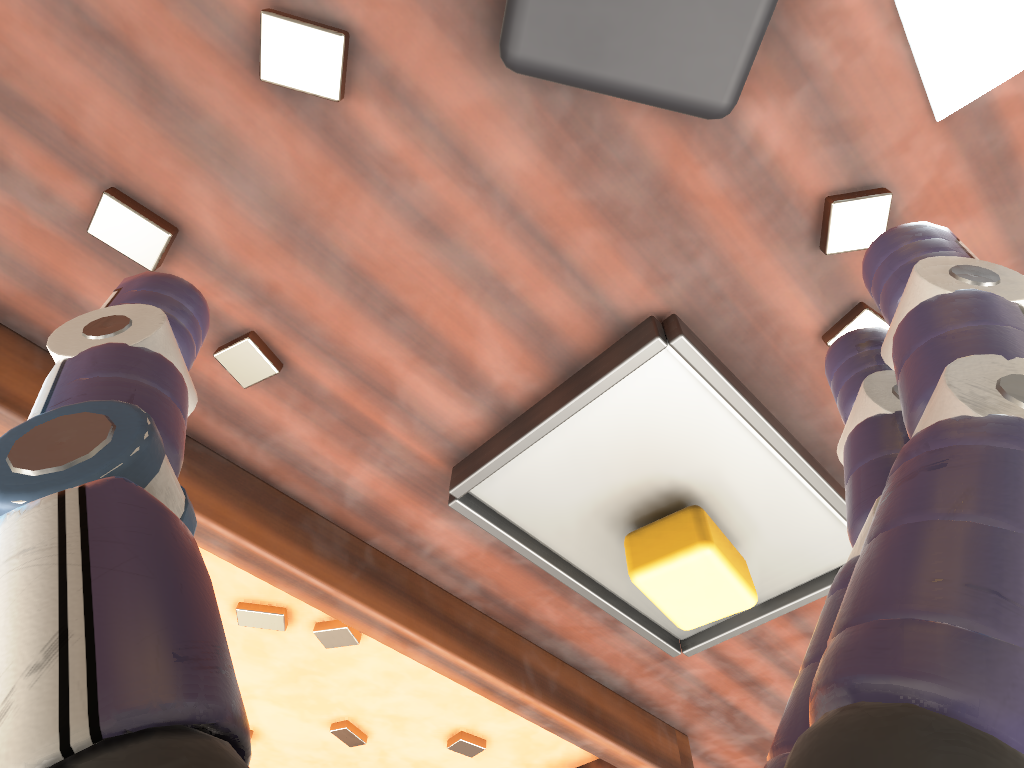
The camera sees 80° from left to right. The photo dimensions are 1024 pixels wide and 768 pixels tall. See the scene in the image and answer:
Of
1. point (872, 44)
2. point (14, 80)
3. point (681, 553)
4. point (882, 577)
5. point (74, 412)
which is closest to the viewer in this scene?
point (882, 577)

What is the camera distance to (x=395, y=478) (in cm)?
44.6

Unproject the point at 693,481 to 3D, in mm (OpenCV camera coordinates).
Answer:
(124, 67, 416)

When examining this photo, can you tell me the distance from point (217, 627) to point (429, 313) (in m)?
0.307

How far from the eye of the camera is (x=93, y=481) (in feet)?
0.238

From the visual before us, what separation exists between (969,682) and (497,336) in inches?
13.28

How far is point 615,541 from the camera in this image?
0.454 metres

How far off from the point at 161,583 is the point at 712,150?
12.21 inches

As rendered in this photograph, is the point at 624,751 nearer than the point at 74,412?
No

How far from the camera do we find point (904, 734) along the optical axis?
0.039 meters

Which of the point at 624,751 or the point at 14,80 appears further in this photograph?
the point at 624,751

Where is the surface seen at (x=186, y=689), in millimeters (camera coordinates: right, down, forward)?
(-29, 28, 55)

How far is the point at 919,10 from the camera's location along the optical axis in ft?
0.872

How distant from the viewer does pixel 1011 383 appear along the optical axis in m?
0.069

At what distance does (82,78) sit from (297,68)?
4.37 inches

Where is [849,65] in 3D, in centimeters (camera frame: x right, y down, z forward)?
(15.6, -14.7, 28.1)

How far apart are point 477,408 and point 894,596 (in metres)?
0.360

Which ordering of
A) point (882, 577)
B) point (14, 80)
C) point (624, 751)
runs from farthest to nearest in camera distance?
point (624, 751), point (14, 80), point (882, 577)

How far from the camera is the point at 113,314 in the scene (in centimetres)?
10.9

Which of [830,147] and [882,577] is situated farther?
[830,147]

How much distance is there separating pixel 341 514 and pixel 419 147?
287 mm

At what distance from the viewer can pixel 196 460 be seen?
41.9 centimetres

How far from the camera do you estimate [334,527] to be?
471mm
